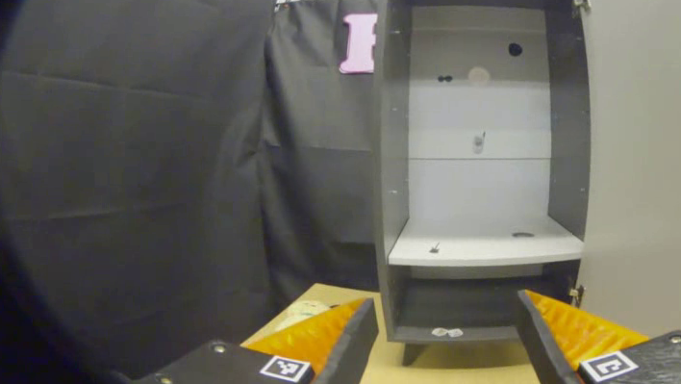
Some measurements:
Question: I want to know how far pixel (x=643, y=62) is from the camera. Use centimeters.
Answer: 19 cm

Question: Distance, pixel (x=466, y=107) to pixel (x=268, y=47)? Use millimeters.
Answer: 1040 mm

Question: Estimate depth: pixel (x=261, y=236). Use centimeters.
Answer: 134 cm

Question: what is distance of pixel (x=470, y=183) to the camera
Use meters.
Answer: 0.74 m

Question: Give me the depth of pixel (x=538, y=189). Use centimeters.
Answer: 68 cm

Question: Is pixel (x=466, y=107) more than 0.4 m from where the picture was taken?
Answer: yep

